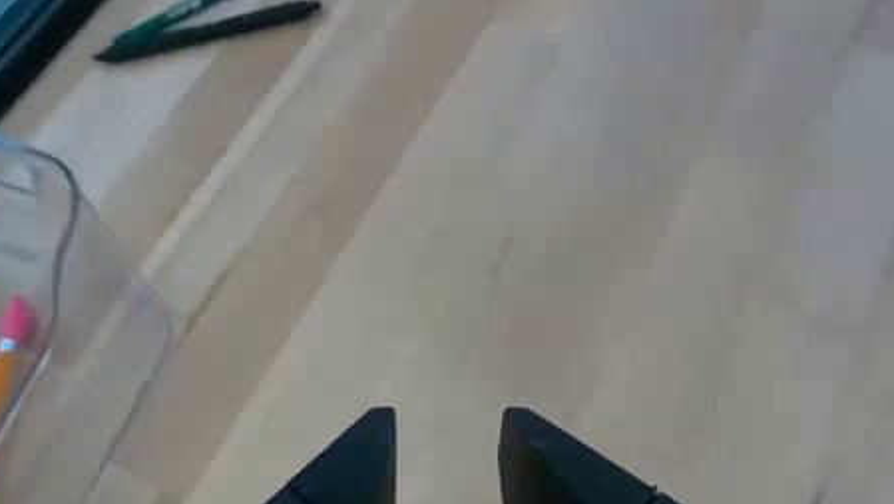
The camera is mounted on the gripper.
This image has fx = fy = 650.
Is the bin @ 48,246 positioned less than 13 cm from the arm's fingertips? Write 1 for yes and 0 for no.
0
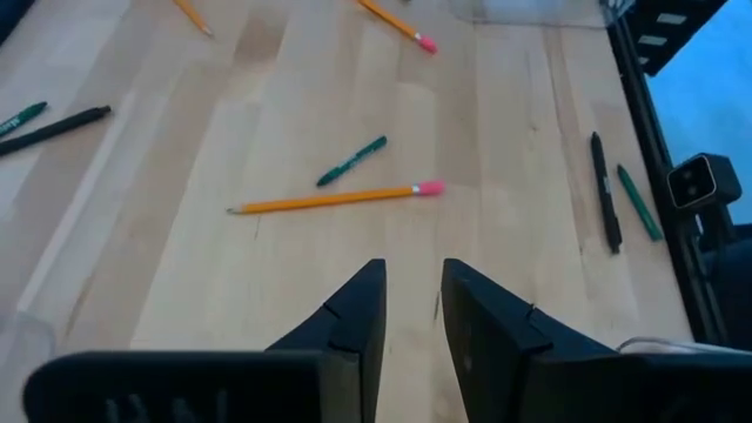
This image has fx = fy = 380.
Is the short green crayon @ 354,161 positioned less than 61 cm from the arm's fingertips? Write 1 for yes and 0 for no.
1
